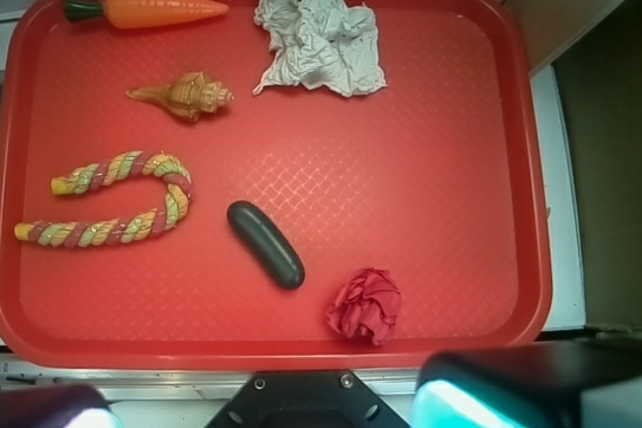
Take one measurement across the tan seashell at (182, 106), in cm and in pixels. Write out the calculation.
Real size ≈ 2.9 cm
Edges: (175, 80), (187, 121)
Size in the image = √((187 − 175)² + (121 − 80)²) = 43 px
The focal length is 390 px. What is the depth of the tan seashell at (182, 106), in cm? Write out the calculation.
Depth = focal length × real size ÷ size in the image = 390 × 2.9 ÷ 43 = 26.3 cm
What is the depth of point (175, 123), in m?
0.279
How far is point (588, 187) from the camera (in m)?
0.273
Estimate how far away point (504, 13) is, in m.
0.283
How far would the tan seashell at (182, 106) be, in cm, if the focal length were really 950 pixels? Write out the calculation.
Depth = focal length × real size ÷ size in the image = 950 × 2.9 ÷ 43 = 64.1 cm
